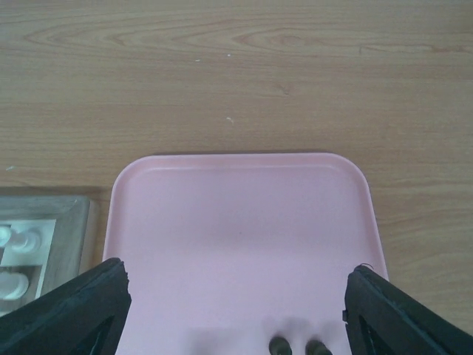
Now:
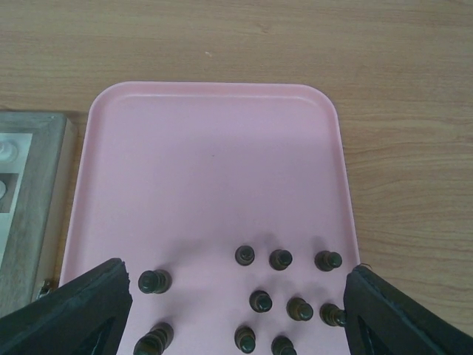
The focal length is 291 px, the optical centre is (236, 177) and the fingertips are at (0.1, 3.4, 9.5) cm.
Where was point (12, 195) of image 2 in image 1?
[36, 290]
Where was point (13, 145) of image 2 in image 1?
[36, 234]
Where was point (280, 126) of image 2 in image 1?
[308, 198]
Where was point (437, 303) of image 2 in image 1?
out of view
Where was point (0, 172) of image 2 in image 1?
[24, 265]
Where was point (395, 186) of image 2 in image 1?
[434, 260]
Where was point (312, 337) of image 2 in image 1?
out of view
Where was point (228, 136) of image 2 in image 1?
[255, 211]
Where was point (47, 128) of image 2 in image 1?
[70, 213]
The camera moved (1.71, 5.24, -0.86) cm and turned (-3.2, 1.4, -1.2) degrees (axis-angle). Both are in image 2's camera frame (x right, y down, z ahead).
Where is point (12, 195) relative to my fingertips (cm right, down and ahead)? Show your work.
In image 1: (36, 290)
Lens distortion: small
Corrected for the turn = (36, 290) rotated by (3.2, -1.4, 1.2) degrees = (27, 269)
Shift in y = 269 − 195 = 74 px
Pixels from centre = 269 − 177 = 92 px
Depth = (focal length × move down − pixels from centre × move ahead) ÷ shift = (291 × 5.24 − 92 × (-0.86)) ÷ 74 = (1524.84 − (-79.12)) ÷ 74 = 1603.96 ÷ 74 = 21.7 cm
Right of the camera ≈ -17.0 cm
Down from the camera ≈ 1.4 cm
From the fingertips = (right, down, depth) − fingertips = (-17.0, 1.4, 21.7) − (0.1, 3.4, 9.5) = (-17.1, -2.0, 12.2) cm
Would closing now pinch that exact spot? no
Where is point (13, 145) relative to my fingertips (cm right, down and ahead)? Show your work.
In image 1: (36, 234)
Lens distortion: small
Corrected for the turn = (36, 234) rotated by (3.2, -1.4, 1.2) degrees = (26, 214)
Shift in y = 214 − 145 = 69 px
Pixels from centre = 214 − 177 = 37 px
Depth = (focal length × move down − pixels from centre × move ahead) ÷ shift = (291 × 5.24 − 37 × (-0.86)) ÷ 69 = (1524.84 − (-31.82)) ÷ 69 = 1556.66 ÷ 69 = 22.6 cm
Right of the camera ≈ -17.7 cm
Down from the camera ≈ -2.5 cm
From the fingertips = (right, down, depth) − fingertips = (-17.7, -2.5, 22.6) − (0.1, 3.4, 9.5) = (-17.8, -5.9, 13.1) cm
Would closing now pinch that exact spot? no
